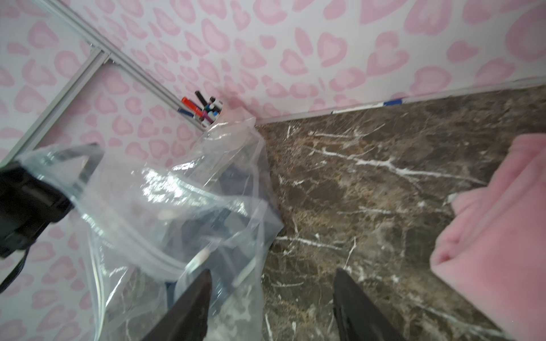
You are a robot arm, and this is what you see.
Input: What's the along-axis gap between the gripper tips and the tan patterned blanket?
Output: No tan patterned blanket visible
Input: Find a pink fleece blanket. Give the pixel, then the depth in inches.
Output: (496, 236), 7.3 inches
